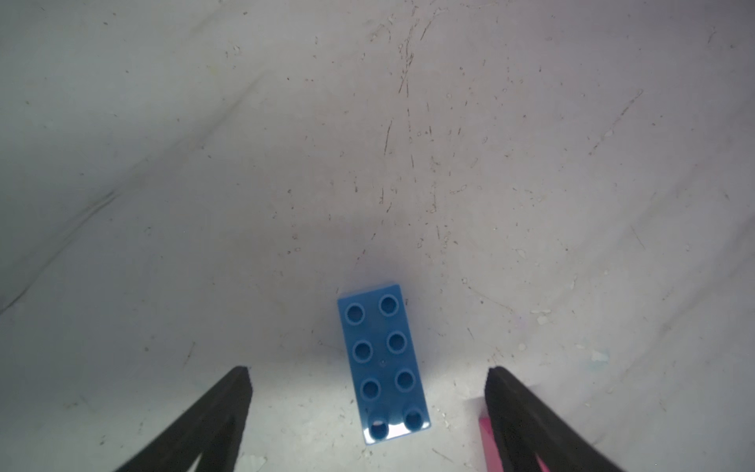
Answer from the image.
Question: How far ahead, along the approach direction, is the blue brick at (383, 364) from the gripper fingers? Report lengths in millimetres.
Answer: 22 millimetres

